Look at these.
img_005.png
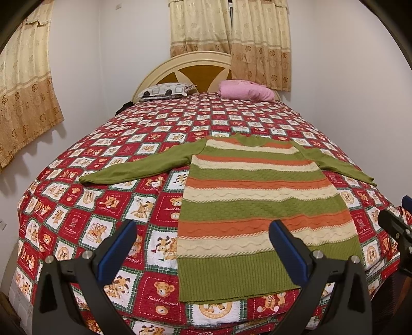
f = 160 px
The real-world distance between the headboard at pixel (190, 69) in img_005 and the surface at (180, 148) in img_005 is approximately 158.9 cm.
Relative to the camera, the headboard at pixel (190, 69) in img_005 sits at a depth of 158.9 cm.
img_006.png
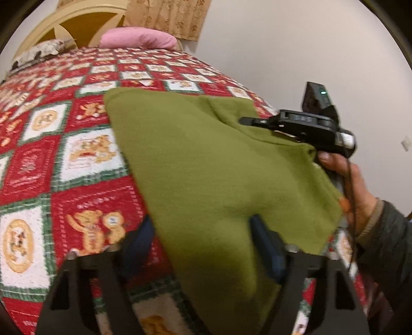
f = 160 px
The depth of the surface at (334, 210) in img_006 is 12.6 cm.
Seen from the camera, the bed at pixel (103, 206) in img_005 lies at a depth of 33.3 cm.
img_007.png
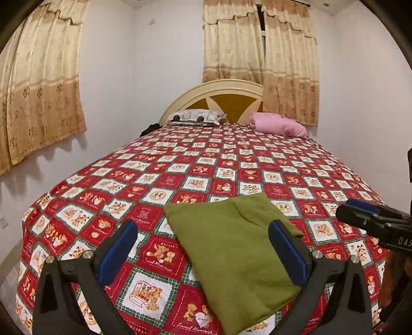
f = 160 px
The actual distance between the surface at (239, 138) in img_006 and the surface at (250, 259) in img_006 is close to 12.7 cm.
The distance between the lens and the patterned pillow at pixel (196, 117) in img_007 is 155.2 cm.
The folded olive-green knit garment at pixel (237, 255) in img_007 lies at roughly 22.0 cm from the camera.
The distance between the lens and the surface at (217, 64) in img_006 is 138.4 cm.
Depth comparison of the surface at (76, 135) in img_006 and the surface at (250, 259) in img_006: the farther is the surface at (76, 135) in img_006.
